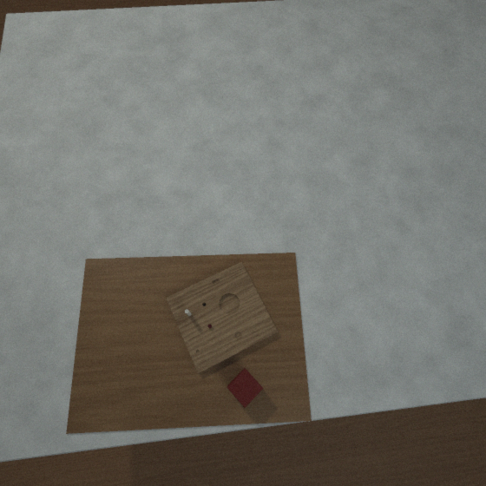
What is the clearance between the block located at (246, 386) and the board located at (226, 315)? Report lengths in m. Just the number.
0.025
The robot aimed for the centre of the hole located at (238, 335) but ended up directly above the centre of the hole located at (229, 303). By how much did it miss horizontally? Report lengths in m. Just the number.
0.055
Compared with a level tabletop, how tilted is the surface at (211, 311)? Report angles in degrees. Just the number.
0
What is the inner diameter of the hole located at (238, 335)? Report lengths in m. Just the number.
0.012
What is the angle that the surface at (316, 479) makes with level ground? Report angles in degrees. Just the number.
0
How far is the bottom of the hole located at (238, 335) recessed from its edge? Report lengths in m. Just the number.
0.003
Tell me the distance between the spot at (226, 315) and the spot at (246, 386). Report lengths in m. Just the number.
0.115
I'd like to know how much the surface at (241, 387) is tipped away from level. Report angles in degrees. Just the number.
0
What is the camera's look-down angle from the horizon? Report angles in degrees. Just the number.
71
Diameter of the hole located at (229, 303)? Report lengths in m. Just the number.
0.035
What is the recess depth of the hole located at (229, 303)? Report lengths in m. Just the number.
0.006
